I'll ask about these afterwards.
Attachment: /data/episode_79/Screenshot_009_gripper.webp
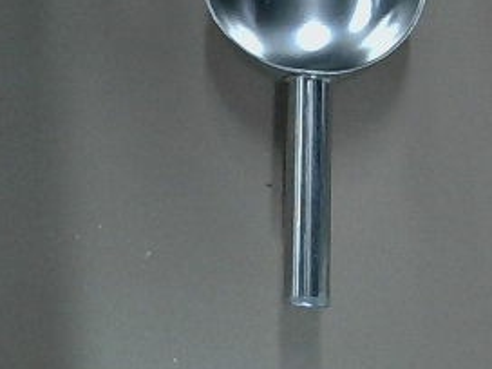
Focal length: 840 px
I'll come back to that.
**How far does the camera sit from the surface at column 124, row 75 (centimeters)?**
The distance from the camera to the surface at column 124, row 75 is 38.3 cm.

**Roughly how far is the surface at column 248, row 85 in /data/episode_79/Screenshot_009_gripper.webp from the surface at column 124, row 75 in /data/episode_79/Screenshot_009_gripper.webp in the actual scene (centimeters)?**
The real-world distance between the surface at column 248, row 85 in /data/episode_79/Screenshot_009_gripper.webp and the surface at column 124, row 75 in /data/episode_79/Screenshot_009_gripper.webp is approximately 5.8 cm.

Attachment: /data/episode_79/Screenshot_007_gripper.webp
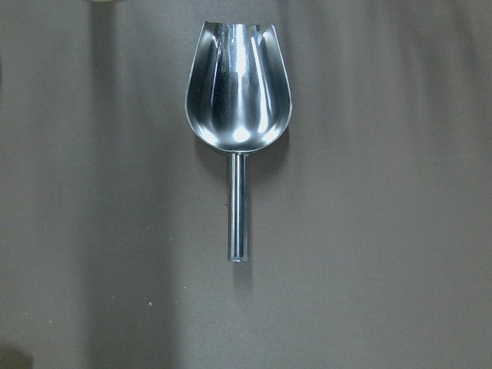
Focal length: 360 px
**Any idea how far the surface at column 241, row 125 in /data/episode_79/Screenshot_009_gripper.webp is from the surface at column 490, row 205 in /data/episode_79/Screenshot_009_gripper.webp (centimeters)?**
A string stretched from the surface at column 241, row 125 in /data/episode_79/Screenshot_009_gripper.webp to the surface at column 490, row 205 in /data/episode_79/Screenshot_009_gripper.webp would measure 12.2 cm.

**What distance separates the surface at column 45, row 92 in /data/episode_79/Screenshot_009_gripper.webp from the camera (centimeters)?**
The z-distance from the camera to the surface at column 45, row 92 in /data/episode_79/Screenshot_009_gripper.webp is 38.0 cm.

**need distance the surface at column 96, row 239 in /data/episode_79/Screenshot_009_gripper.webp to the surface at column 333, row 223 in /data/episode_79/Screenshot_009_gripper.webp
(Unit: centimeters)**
From the surface at column 96, row 239 in /data/episode_79/Screenshot_009_gripper.webp to the surface at column 333, row 223 in /data/episode_79/Screenshot_009_gripper.webp it is 10.9 cm.

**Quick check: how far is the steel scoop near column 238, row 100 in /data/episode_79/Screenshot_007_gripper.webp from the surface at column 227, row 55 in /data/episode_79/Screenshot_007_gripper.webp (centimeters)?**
Straight-line distance, the steel scoop near column 238, row 100 in /data/episode_79/Screenshot_007_gripper.webp to the surface at column 227, row 55 in /data/episode_79/Screenshot_007_gripper.webp: 4.8 cm.

